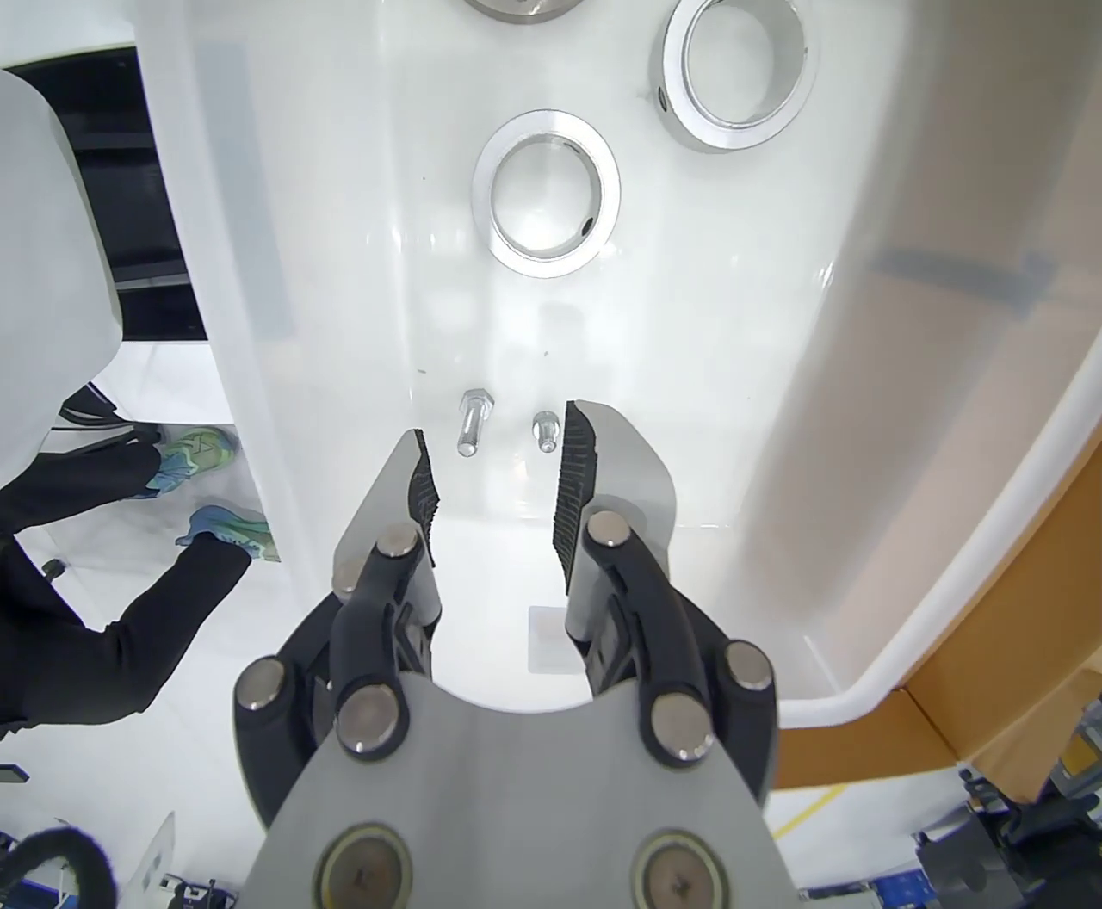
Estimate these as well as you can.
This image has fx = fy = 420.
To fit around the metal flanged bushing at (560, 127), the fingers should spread 4.9 cm.
